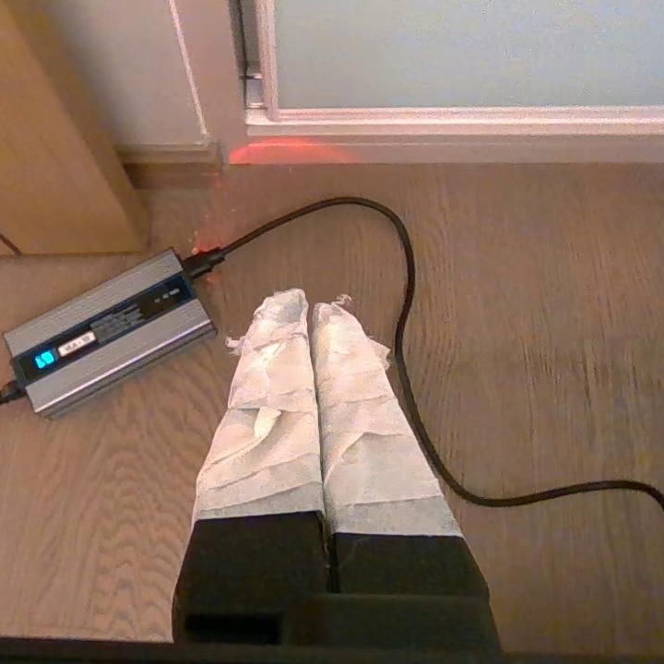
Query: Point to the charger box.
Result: [111, 333]
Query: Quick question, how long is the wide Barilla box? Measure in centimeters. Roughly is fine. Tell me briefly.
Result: I don't see a wide Barilla box.
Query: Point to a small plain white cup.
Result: I can't tell, because I don't see any small plain white cup.
